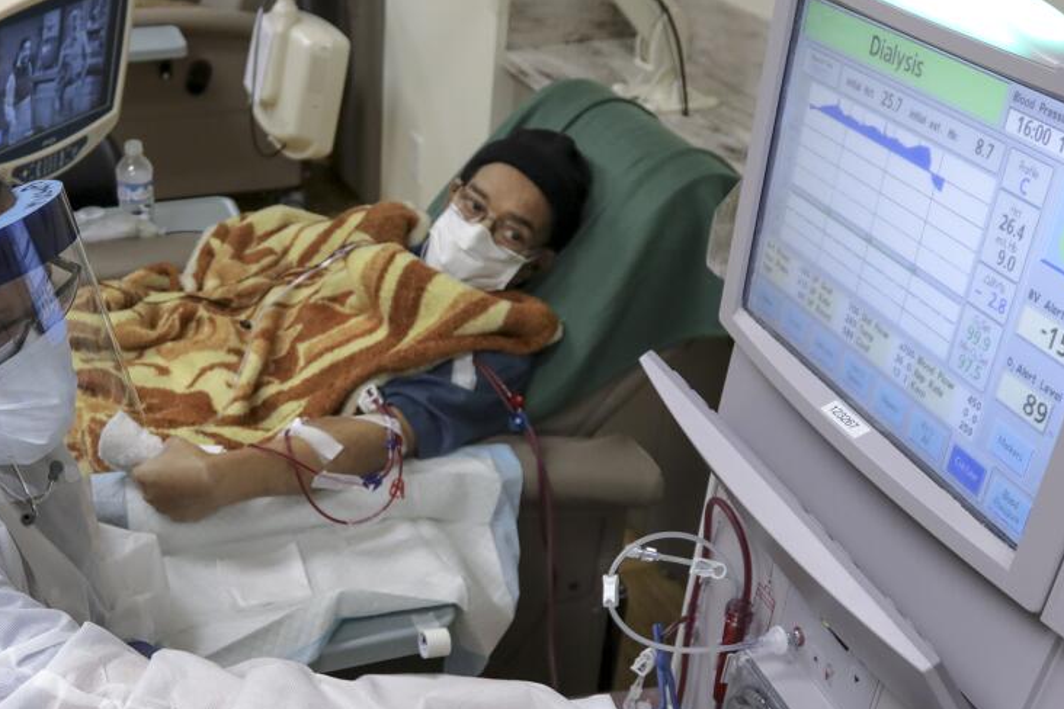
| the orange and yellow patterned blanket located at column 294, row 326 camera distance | 206 centimetres |
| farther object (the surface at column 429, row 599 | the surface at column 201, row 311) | The surface at column 201, row 311 |
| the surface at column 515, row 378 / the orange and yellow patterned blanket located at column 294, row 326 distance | 31 centimetres |
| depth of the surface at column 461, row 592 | 174 centimetres |
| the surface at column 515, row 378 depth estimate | 192 centimetres |
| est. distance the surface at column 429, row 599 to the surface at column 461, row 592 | 3 centimetres |
